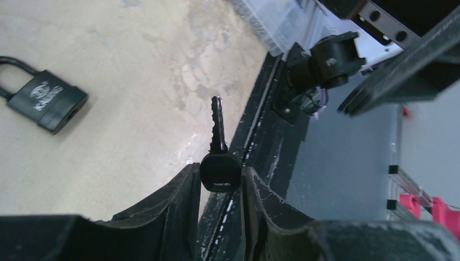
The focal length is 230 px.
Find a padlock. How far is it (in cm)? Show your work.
Position in the image: (48, 100)
Endpoints: (22, 114), (47, 71)
Size in the image = √((47 - 22)² + (114 - 71)²) = 50 px
Actual size ≈ 5.1 cm
Depth = focal length · actual size / size in the image = 230 · 5.1 / 50 = 23.5 cm
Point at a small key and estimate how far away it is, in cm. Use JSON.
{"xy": [221, 166], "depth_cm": 12.9}
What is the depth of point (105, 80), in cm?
30.3
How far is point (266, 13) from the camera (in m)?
0.47
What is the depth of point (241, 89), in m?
0.44
